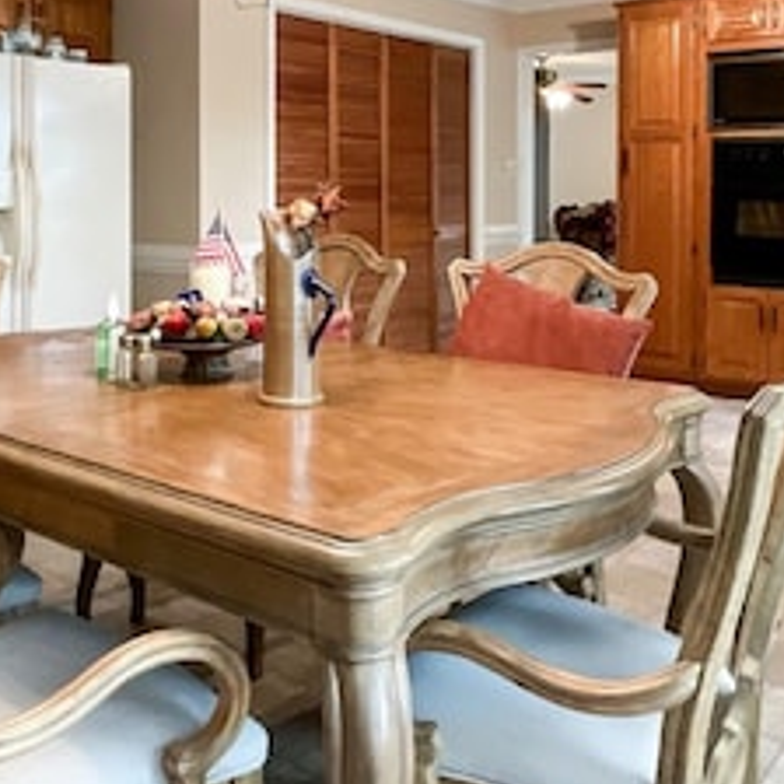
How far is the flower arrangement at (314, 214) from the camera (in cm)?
173.3
